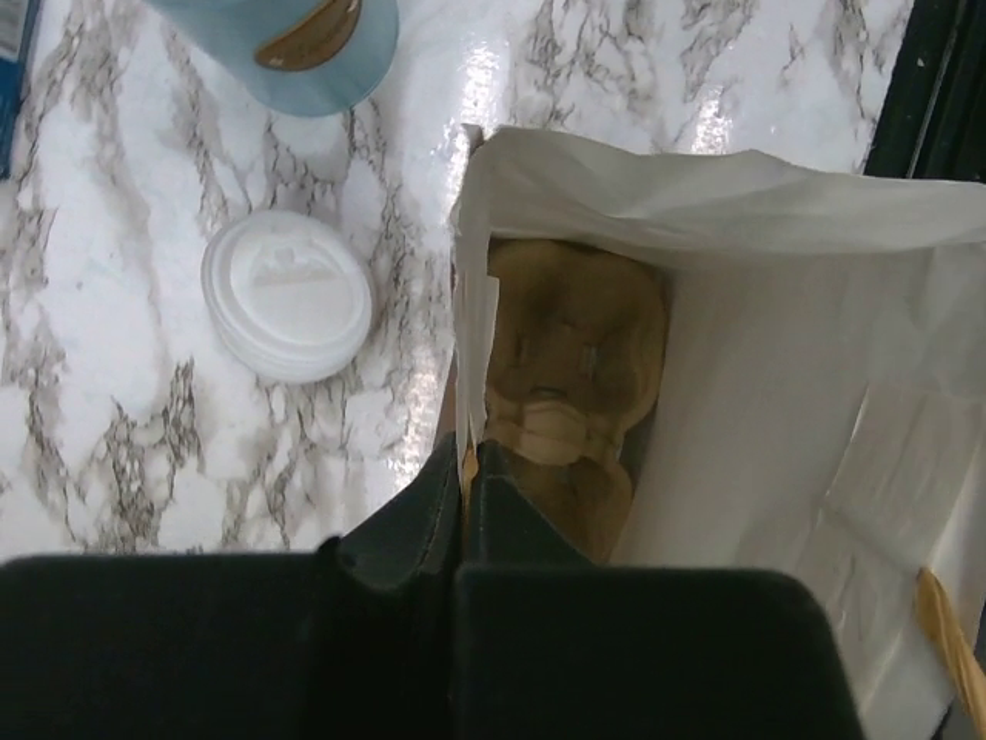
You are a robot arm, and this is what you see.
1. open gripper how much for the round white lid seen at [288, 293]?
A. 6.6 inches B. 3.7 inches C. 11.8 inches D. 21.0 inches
B
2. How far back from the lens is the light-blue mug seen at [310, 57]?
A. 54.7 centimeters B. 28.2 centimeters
B
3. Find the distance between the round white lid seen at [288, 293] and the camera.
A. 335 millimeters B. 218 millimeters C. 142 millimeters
A
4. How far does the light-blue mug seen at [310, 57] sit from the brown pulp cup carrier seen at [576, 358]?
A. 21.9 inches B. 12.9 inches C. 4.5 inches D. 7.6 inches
D
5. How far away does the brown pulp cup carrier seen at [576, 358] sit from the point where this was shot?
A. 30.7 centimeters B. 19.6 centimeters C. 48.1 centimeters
A
